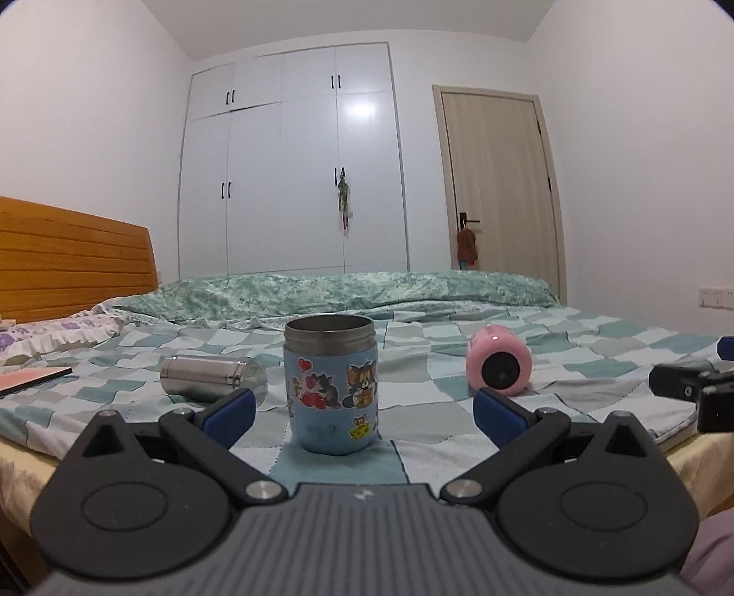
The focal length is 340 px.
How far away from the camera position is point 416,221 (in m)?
2.300

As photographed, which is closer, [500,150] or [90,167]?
[90,167]

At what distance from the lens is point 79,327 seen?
2.670 ft

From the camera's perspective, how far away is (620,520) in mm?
40

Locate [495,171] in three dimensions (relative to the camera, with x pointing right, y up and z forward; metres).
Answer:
(0.962, 0.995, 2.277)

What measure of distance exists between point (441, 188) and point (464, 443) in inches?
89.72

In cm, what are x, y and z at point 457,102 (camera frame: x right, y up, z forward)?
(70.8, 156.9, 224.3)

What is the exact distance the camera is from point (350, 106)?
2254 mm

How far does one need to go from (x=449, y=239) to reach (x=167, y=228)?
2.045 m

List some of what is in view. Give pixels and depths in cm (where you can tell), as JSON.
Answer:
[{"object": "pink cup", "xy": [499, 367], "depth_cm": 36.8}, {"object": "steel cup", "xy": [212, 376], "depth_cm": 38.9}, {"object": "rumpled green quilt", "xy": [349, 294], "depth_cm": 118.2}, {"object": "blue cartoon-sticker cup", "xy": [331, 385], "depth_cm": 26.0}, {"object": "wooden headboard", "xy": [69, 262]}]

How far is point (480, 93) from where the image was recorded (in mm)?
2234

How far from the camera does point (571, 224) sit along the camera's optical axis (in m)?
2.188

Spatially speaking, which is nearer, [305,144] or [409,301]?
[409,301]

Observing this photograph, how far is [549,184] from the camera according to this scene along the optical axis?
2.274 meters

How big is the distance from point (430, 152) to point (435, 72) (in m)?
0.756

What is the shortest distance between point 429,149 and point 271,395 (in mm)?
2309

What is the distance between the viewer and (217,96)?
2.254 meters

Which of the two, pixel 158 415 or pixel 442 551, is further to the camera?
pixel 158 415
